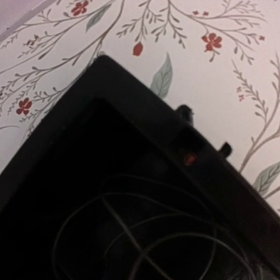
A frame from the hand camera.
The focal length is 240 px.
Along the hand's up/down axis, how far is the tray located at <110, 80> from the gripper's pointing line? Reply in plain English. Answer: 77 mm up relative to the gripper axis.
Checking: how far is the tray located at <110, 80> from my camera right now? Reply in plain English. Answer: The depth is 60 mm.
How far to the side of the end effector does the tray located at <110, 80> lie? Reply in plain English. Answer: My estimate is 3 mm to the left.
